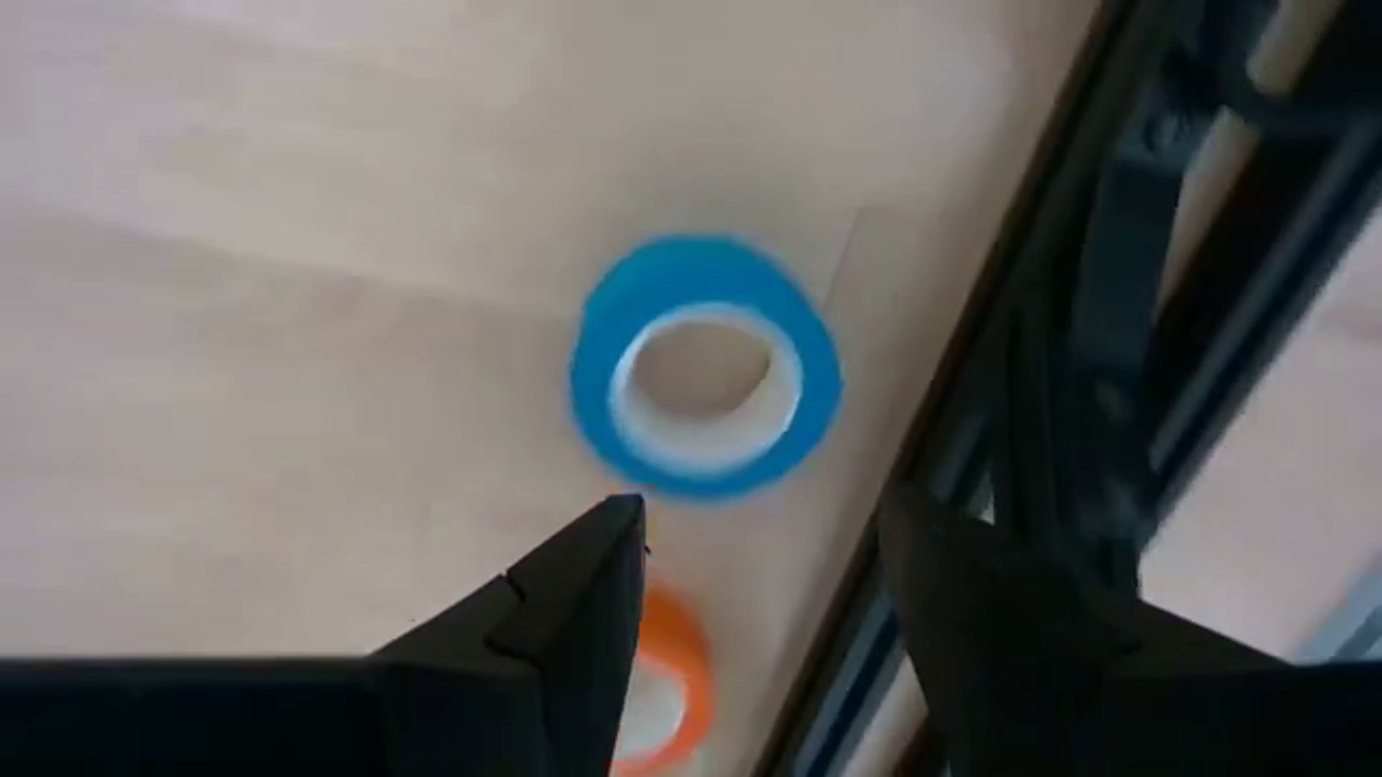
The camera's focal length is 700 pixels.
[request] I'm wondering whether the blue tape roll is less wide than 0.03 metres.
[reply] No
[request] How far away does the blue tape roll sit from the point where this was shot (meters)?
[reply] Around 0.157 metres
